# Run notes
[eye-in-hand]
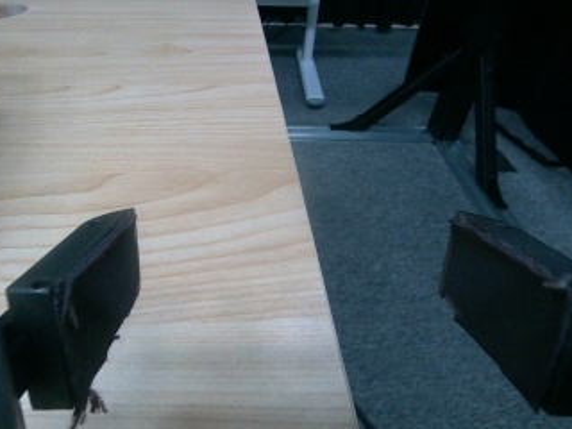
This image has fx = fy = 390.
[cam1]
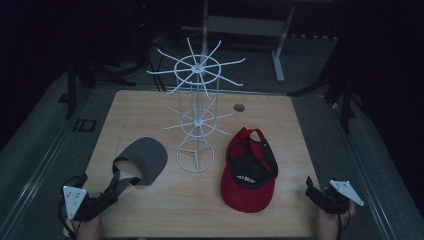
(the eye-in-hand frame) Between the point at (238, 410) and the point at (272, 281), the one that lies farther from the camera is the point at (272, 281).
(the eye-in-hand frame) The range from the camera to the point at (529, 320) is three inches.
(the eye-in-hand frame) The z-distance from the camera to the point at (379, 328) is thirty-three inches.
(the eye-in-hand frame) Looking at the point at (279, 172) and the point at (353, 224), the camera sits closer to the point at (279, 172).
